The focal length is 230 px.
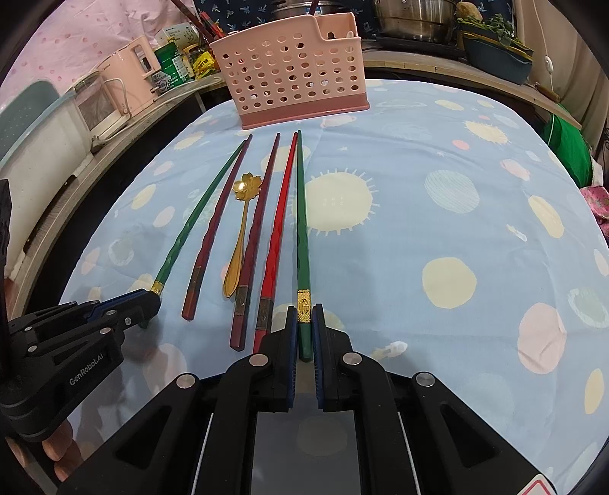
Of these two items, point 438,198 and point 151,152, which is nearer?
point 438,198

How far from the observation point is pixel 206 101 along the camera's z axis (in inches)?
22.19

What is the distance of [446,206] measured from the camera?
0.150 metres

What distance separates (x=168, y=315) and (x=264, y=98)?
284 mm

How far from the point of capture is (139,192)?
0.908ft

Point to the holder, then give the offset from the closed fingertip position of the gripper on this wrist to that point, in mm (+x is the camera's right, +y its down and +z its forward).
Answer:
[293,76], offset (-17, -267, 110)

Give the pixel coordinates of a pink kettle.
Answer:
(129, 72)

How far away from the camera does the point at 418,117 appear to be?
233mm

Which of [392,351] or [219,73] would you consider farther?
[219,73]

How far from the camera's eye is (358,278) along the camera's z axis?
0.448 ft

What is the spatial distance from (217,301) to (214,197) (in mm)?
116

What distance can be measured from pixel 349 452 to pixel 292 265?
11.6cm

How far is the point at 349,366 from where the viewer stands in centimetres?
7.2

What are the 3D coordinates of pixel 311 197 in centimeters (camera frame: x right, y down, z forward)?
(0.4, -4.7, 18.3)

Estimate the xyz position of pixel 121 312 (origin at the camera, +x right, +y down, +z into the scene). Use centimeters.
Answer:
(-11.8, 3.6, 11.4)

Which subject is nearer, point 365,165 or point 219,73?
point 365,165

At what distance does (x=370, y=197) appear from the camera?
6.68 inches

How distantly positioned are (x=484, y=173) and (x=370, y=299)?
0.538 ft

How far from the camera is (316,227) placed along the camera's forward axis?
0.165 m
